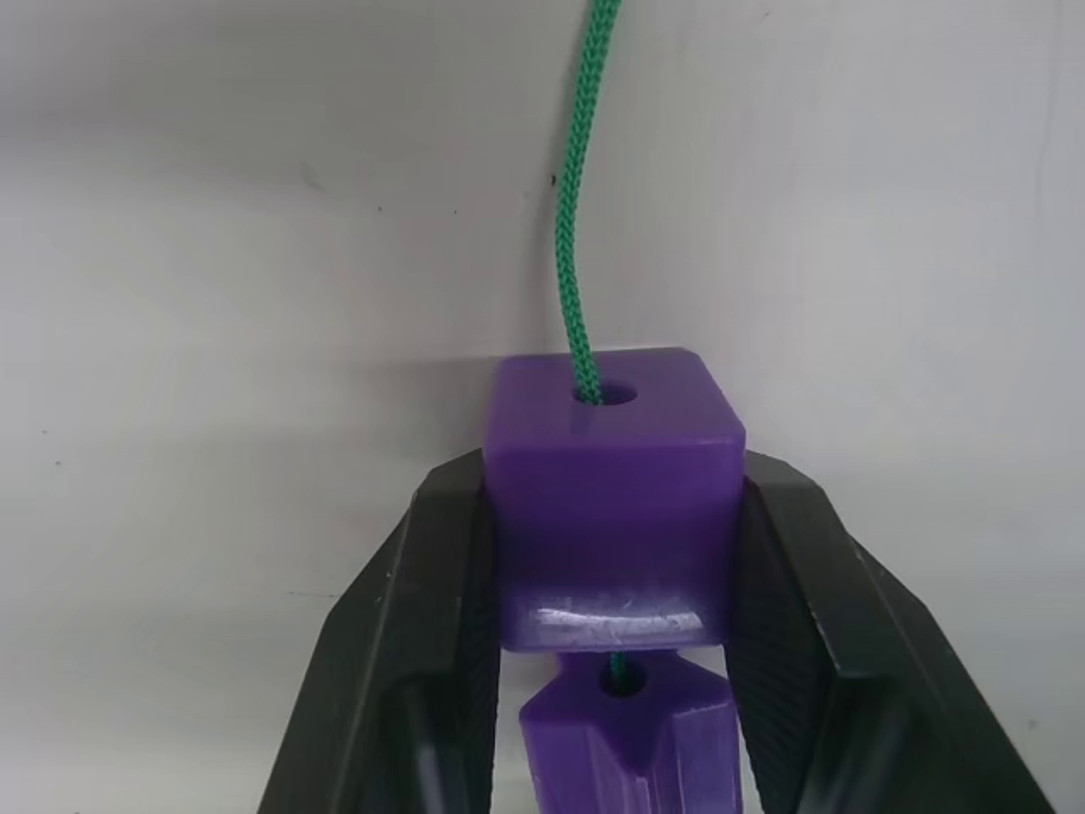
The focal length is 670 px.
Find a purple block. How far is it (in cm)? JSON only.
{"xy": [616, 499], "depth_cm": 7.7}
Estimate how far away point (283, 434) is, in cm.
10.4
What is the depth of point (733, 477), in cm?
7.6
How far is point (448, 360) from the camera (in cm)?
9.9
